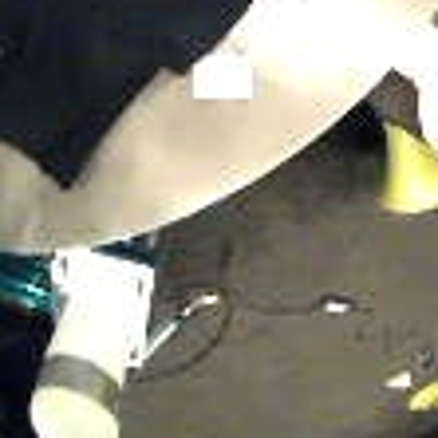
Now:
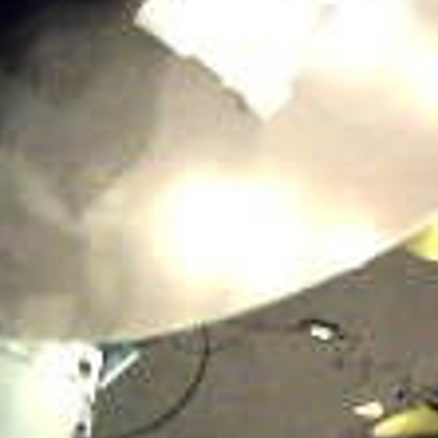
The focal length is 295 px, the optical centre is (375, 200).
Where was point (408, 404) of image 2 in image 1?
[436, 372]
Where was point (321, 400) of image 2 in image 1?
[351, 378]
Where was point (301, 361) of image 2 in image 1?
[323, 339]
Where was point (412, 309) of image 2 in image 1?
[417, 275]
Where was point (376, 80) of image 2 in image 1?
[263, 77]
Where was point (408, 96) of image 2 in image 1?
[279, 80]
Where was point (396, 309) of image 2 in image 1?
[402, 277]
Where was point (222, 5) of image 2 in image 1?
[198, 64]
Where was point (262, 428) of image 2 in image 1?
[301, 414]
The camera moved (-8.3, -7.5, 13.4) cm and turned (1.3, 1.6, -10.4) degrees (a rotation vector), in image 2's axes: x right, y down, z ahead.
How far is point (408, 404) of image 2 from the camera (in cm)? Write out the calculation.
In image 1: (436, 372)
Lens distortion: too large to triangulate
Depth ≈ 200.8 cm
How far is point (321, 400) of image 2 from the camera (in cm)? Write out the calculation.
In image 1: (351, 378)
Lens distortion: too large to triangulate
Depth ≈ 153.9 cm
